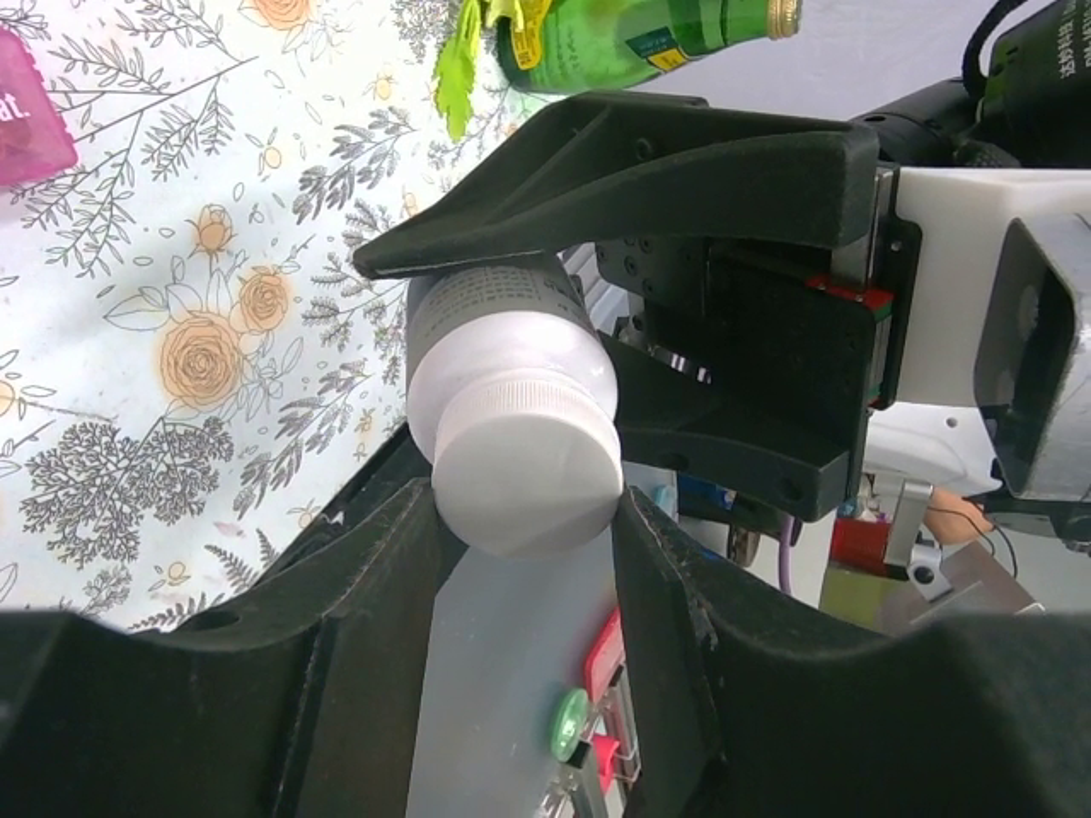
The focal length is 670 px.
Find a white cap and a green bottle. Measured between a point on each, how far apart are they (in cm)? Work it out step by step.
White cap: at (529, 481), depth: about 13.4 cm
Green bottle: at (600, 43), depth: about 41.7 cm
Offset across the image: about 25.0 cm
Depth offset = 41.7 - 13.4 = 28.3 cm
Straight-line distance = sqrt(offset across the image^2 + depth offset^2) = sqrt(25.0^2 + 28.3^2) = 37.8 cm
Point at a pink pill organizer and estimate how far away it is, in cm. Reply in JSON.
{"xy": [36, 144], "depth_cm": 19.8}
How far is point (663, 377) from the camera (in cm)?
20.5
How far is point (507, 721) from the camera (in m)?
0.605
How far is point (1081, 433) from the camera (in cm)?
10.8
